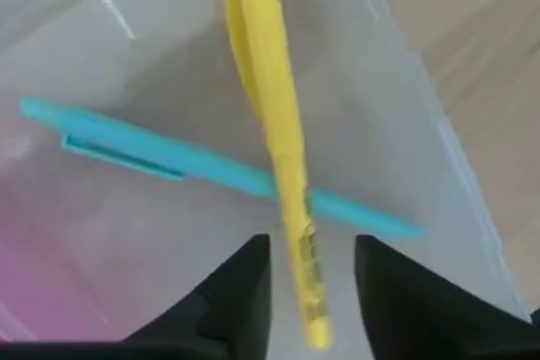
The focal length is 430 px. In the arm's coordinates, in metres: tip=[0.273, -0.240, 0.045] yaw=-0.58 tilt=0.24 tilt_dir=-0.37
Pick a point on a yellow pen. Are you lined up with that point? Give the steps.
Yellow pen: at (279, 150)
Spot straight below the gripper: (295, 227)
Error right in the picture: about -0.005 m
Error up in the picture: about 0.023 m
Picture right, in the arm's axes = (cos(yaw), sin(yaw)) = (cos(-0.58), sin(-0.58)) = (0.836, -0.548)
Picture up, in the arm's axes = (-sin(yaw), cos(yaw)) = (0.548, 0.836)
Move = error right * picture right + error up * picture up = -0.005 * (0.836, -0.548) + 0.023 * (0.548, 0.836) = (0.008, 0.022) m
New position = tip + move = (0.273, -0.240) + (0.008, 0.022) = (0.281, -0.218) m
Length of the move = sqrt(0.008^2 + 0.022^2) = 0.023 m
Lined up (within 0.02 m)? 0.023 >= 0.02, so no
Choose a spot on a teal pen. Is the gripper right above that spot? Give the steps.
Teal pen: at (207, 171)
Spot straight below the gripper: (295, 227)
Error right in the picture: about -0.023 m
Error up in the picture: about 0.012 m
Picture right, in the arm's axes = (cos(yaw), sin(yaw)) = (cos(-0.58), sin(-0.58)) = (0.836, -0.548)
Picture up, in the arm's axes = (-sin(yaw), cos(yaw)) = (0.548, 0.836)
Move = error right * picture right + error up * picture up = -0.023 * (0.836, -0.548) + 0.012 * (0.548, 0.836) = (-0.013, 0.023) m
New position = tip + move = (0.273, -0.240) + (-0.013, 0.023) = (0.260, -0.217) m
Length of the move = sqrt((-0.013)^2 + 0.023^2) = 0.026 m
Lined up (within 0.02 m)? 0.026 >= 0.02, so no
